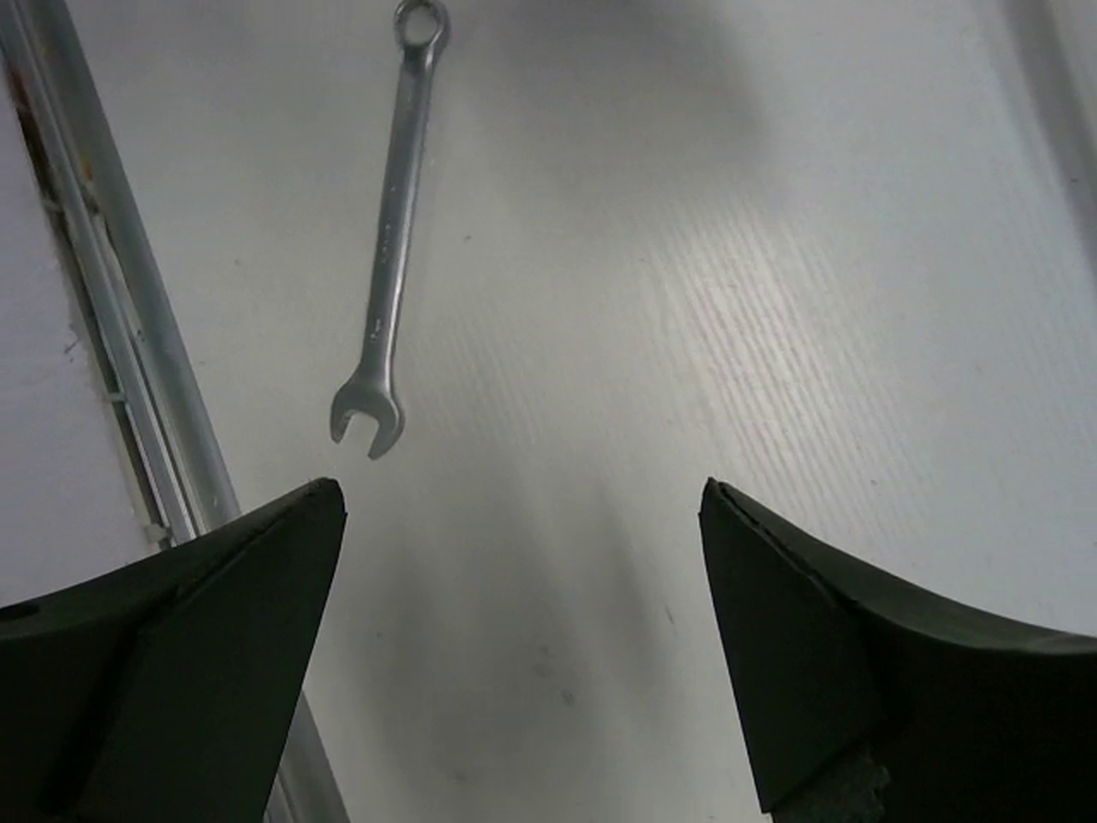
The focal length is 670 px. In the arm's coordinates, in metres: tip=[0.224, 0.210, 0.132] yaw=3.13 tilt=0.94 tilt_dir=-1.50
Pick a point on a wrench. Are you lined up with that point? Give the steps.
Wrench: pixel (367, 393)
Where the gripper would land if lowered vertically: (567, 477)
Error right in the picture ≈ -0.082 m
Error up in the picture ≈ 0.034 m
Picture right, in the arm's axes = (cos(yaw), sin(yaw)) = (cos(3.13), sin(3.13)) = (-1.000, 0.012)
Picture up, in the arm's axes = (-sin(yaw), cos(yaw)) = (-0.012, -1.000)
Move = error right * picture right + error up * picture up = -0.082 * (-1.000, 0.012) + 0.034 * (-0.012, -1.000) = (0.082, -0.035) m
Target = tip + move = (0.224, 0.210) + (0.082, -0.035) = (0.306, 0.175) m
Length of the move = sqrt(0.082^2 + (-0.035)^2) = 0.089 m
Lined up (within 0.02 m)? 0.089 >= 0.02, so no
